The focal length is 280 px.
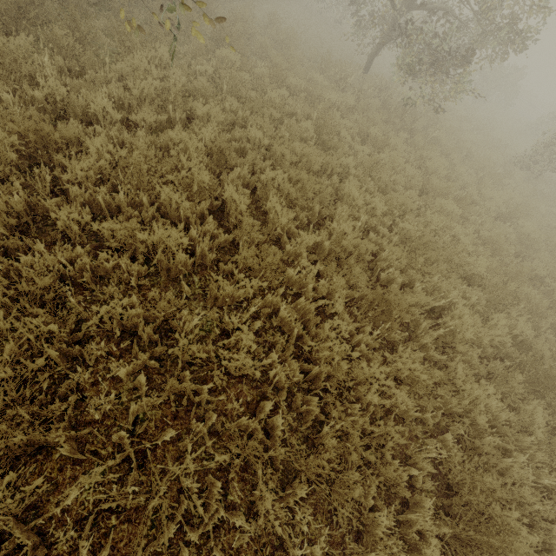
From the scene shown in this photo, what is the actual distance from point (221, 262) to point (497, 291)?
547 cm

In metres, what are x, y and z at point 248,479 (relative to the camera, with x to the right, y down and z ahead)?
(-0.28, 1.90, 2.62)

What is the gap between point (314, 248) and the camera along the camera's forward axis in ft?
15.6

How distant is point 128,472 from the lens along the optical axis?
2.35m

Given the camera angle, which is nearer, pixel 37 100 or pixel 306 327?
pixel 306 327

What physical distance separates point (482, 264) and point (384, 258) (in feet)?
7.59

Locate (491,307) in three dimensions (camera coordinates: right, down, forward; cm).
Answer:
(423, 59, 551)

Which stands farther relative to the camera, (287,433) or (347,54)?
(347,54)

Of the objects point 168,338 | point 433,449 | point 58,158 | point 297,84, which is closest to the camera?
point 168,338

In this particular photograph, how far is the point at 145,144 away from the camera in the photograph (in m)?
4.11

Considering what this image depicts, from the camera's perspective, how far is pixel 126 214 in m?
3.66

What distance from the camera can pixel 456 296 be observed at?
496cm

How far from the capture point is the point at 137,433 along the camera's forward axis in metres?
2.52

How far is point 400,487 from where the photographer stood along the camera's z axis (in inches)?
110

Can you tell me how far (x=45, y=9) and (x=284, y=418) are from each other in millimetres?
8975

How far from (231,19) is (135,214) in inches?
374

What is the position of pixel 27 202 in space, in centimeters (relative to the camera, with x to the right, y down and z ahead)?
(-290, -87, 322)

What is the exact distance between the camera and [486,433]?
3635 mm

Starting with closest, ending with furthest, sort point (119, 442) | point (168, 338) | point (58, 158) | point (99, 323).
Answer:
point (119, 442) → point (99, 323) → point (168, 338) → point (58, 158)

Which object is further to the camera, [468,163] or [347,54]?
[347,54]

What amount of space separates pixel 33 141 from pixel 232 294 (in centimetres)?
301

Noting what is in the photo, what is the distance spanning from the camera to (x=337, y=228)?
15.0 ft

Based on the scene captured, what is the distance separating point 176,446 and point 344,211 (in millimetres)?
4495
